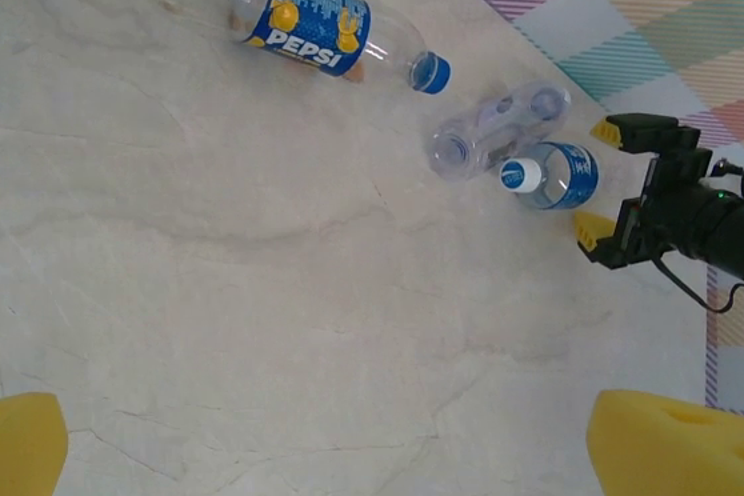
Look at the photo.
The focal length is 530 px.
Operator: Approach-axis distance from fingertips to the white cap @ <520, 172>, please. Use a full sentence.
Robot: The remaining forward travel before the fingers are even with the white cap @ <520, 172> is 0.364 m.
Operator: Should the hand be moved left or right to match up with the white cap @ <520, 172>? Use a full sentence.
Robot: The lateral correction needed for the white cap @ <520, 172> is to the right.
Operator: what's the side-to-side gap from the fingers to the blue cap @ <431, 72>
Use a full sentence.
Robot: Centering the tool tip on the blue cap @ <431, 72> calls for a sideways translation of 0.086 m to the right.
Operator: Approach-axis distance from fingertips to the blue cap @ <431, 72>, please. Use a full sentence.
Robot: Only counting the approach direction, the blue cap @ <431, 72> is forward of the fingertip plane by 0.354 m.
